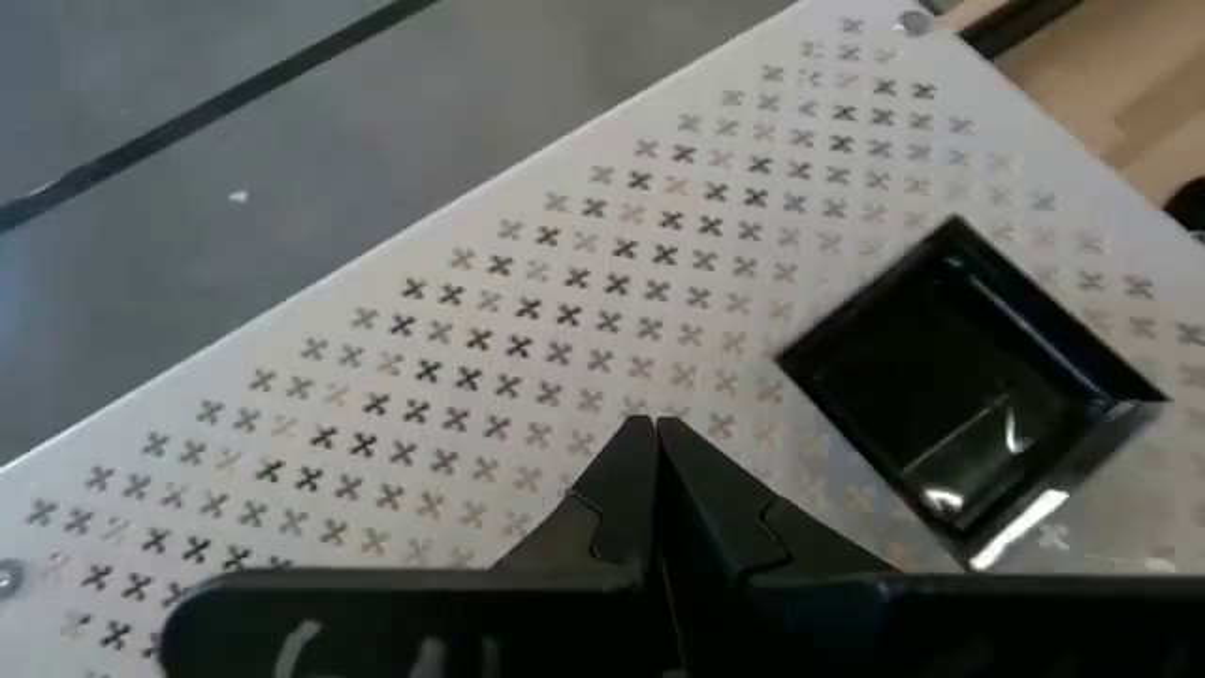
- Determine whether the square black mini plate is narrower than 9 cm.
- yes
